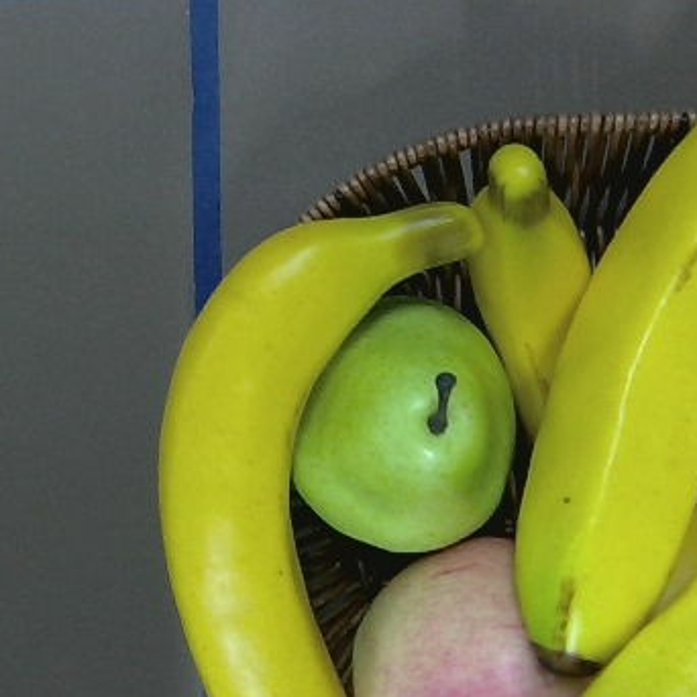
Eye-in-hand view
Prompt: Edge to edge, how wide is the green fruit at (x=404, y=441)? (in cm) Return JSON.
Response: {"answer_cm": 6.0}

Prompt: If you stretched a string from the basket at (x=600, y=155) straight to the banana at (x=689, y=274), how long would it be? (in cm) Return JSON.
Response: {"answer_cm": 5.4}

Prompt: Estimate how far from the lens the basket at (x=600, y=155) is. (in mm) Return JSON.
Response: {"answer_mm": 286}

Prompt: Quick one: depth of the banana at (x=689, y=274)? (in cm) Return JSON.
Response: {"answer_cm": 24.6}

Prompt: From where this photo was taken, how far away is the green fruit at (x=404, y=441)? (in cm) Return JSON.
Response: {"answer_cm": 25.7}

